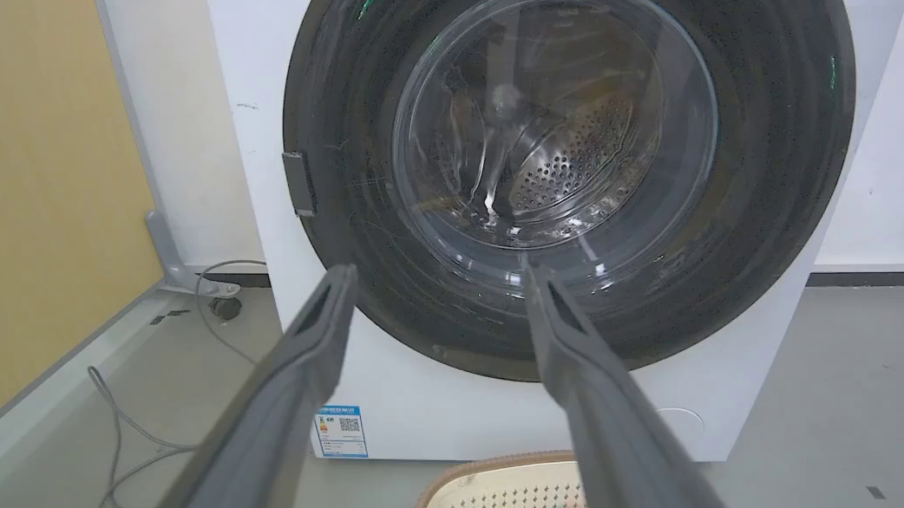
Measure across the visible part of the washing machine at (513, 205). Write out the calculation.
Real size ≈ 55.3 cm
Edge pixels: (253, 205), (833, 205)
Size in pixels = 833 − 253 = 580 px
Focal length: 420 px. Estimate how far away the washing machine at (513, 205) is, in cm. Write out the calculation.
Distance = focal length × real size / size in pixels = 420 × 55.3 / 580 = 40.0 cm
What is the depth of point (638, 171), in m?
0.456
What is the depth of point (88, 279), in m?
0.846
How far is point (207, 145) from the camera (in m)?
0.969
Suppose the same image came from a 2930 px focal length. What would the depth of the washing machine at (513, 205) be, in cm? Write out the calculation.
Distance = focal length × real size / size in pixels = 2930 × 55.3 / 580 = 279.4 cm
